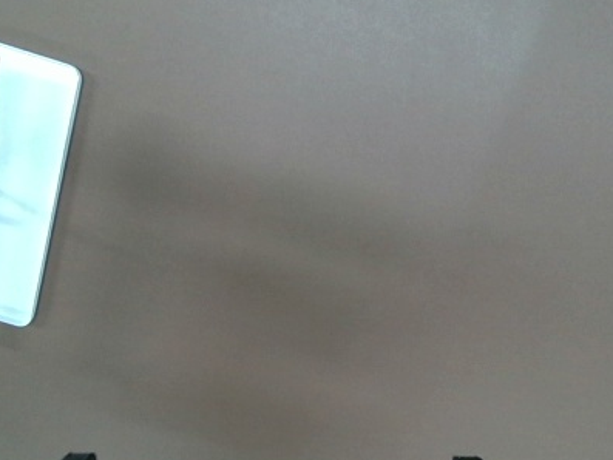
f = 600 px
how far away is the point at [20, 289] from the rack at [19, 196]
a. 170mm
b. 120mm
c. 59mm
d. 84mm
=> d.
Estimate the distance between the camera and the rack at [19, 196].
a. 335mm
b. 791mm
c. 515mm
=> c.
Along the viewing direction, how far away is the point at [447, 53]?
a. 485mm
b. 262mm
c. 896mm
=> a.
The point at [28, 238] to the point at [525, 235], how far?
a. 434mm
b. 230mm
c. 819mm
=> a.
